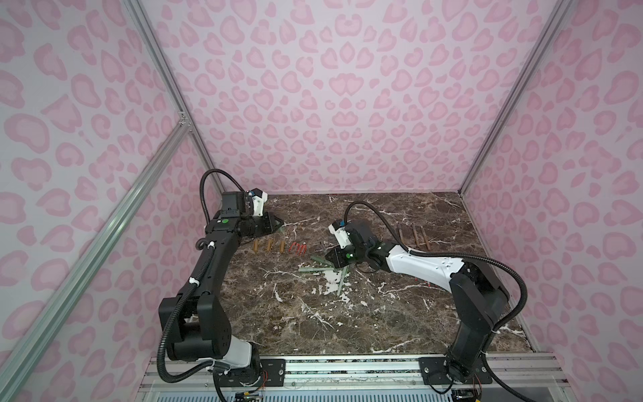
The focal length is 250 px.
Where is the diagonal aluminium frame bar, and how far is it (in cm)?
(80, 268), 54.2 cm
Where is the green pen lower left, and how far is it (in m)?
(302, 269), 0.965 m
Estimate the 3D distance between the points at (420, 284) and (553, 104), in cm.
71.2
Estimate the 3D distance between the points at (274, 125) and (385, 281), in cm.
74.6
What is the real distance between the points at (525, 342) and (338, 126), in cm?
99.0
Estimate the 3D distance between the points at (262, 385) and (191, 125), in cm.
92.5
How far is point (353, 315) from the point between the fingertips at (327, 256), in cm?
21.9
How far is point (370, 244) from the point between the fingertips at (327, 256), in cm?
22.1
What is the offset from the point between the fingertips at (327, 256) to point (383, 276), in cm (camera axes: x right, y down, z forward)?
21.3, 8.9, 7.5
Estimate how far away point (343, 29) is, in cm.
77.3
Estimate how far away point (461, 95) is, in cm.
91.7
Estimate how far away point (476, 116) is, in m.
0.97
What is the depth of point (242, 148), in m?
1.08
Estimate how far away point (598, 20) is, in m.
0.64
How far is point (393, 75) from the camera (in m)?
0.87
